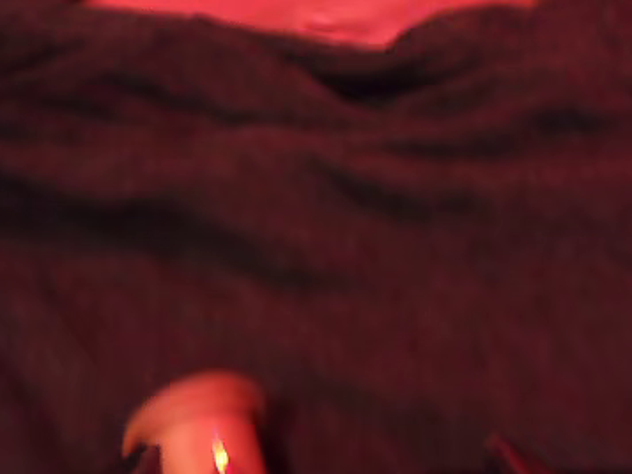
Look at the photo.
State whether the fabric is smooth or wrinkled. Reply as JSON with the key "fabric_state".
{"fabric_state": "wrinkled"}
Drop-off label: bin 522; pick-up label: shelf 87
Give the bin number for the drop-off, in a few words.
bin 522
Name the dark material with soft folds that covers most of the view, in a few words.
a piece of cloth
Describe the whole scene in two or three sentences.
The view is blurry and tinted strongly red. Dark, wrinkled fabric fills most of it, with a brighter reddish surface along the top edge. Near the bottom left is a smooth, rounded object with a flared top and a shiny highlight, cut off by the edge of the photo.
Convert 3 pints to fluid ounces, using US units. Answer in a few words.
48 US fluid ounces
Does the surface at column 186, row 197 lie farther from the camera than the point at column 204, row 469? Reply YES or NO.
YES
